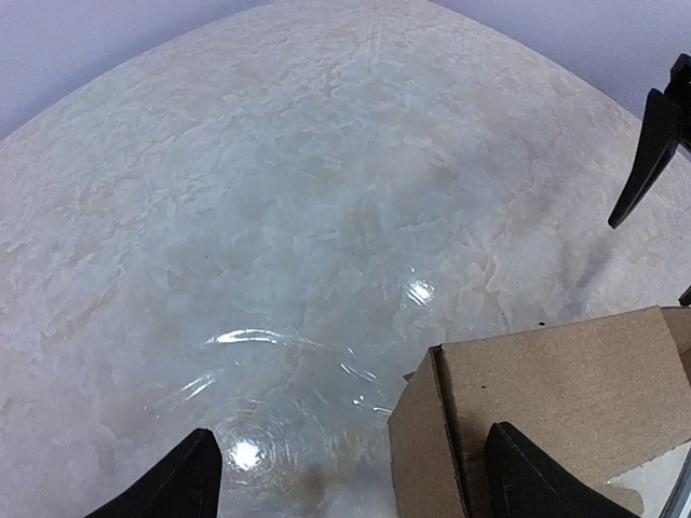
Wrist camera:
How far from the camera would you say the paper box at [561, 389] is?
Answer: The paper box at [561, 389] has a depth from the camera of 10.6 cm.
How much larger is the depth of point [423, 195] than that of point [222, 487]?
Answer: Relative to the camera, point [423, 195] is deeper than point [222, 487] by 10.9 cm.
Could you estimate how far point [451, 360] is from the camera?
Answer: In camera coordinates, point [451, 360] has a depth of 11.3 cm.
How far is point [222, 487] to the paper box at [561, 389]?
Answer: Point [222, 487] and the paper box at [561, 389] sit about 17.0 cm from each other.
What depth would a depth sensor at the camera report for point [481, 255]?
Answer: Point [481, 255] lies at roughly 25.4 cm from the camera.
What's the distance from my viewpoint to point [644, 336]?
Answer: The range from the camera to point [644, 336] is 11.5 cm.
Need depth of point [292, 85] from the camera.
Answer: Point [292, 85] appears at a camera distance of 35.2 cm.
